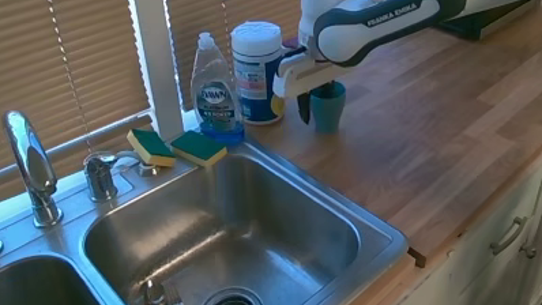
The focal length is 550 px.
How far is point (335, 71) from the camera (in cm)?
110.0
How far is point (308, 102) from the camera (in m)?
1.106
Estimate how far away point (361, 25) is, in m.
0.847
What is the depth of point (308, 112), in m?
1.122
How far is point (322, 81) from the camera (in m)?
1.086
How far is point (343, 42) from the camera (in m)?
0.865
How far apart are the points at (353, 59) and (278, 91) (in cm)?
21.1
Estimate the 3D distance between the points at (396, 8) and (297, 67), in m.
0.265
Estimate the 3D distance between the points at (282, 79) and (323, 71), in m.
0.097
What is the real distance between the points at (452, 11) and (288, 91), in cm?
36.6
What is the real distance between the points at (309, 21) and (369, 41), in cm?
17.1
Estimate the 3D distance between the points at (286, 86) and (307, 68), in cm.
5.4
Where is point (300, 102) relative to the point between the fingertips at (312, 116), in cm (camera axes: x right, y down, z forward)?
-2.6, -3.0, -4.6
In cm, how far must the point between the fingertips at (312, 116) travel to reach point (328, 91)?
6.7
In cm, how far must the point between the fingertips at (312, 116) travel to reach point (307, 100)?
7.1
